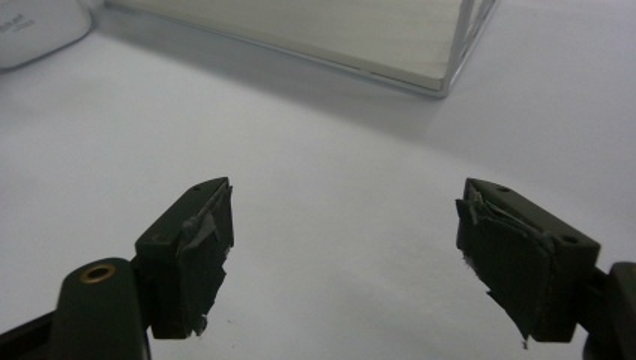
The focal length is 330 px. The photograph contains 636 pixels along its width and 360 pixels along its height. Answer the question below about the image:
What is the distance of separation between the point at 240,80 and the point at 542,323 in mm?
248

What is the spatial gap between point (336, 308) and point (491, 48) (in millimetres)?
216

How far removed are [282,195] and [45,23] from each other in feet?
0.99

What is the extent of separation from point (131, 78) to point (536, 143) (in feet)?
1.03

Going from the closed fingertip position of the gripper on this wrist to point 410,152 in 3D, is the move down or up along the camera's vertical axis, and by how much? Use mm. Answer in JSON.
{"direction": "up", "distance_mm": 24}

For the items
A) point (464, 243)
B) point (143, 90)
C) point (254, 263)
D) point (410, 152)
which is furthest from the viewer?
point (143, 90)

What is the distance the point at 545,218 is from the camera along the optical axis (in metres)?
0.07

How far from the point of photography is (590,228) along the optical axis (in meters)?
0.16

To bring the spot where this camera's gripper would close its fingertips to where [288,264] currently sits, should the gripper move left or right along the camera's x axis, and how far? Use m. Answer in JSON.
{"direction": "left", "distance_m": 0.024}

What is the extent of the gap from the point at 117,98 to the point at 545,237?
0.30 m

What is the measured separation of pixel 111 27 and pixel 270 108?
0.741 feet

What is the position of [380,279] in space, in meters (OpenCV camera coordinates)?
(0.031, 0.050, 0.163)

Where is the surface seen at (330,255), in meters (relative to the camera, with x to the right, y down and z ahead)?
(0.007, 0.040, 0.174)

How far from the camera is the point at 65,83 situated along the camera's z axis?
0.956 feet

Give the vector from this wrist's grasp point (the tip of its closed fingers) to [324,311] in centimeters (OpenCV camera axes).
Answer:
(-0.5, 5.8, 4.6)

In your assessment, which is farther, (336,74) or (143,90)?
(143,90)

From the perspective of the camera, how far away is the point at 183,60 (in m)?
0.29

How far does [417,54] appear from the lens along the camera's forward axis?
0.23 m

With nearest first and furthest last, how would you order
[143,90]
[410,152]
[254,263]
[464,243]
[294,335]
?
[464,243] < [294,335] < [254,263] < [410,152] < [143,90]

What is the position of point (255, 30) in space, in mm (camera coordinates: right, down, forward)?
(-52, -125, 273)

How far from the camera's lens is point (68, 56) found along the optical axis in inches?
12.38

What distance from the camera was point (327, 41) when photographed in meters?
0.25

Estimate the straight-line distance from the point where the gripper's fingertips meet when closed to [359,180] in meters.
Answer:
0.09

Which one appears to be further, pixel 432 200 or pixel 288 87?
pixel 288 87

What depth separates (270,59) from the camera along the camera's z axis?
0.886ft

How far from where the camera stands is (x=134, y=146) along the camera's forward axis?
0.24m

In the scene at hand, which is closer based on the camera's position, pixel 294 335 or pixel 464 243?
pixel 464 243
